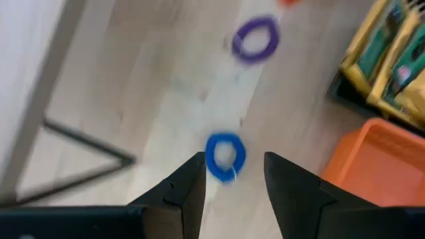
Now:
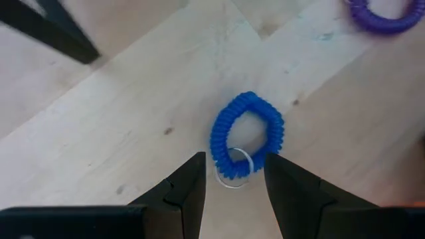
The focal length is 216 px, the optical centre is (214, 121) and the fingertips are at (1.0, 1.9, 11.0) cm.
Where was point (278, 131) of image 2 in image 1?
[241, 147]
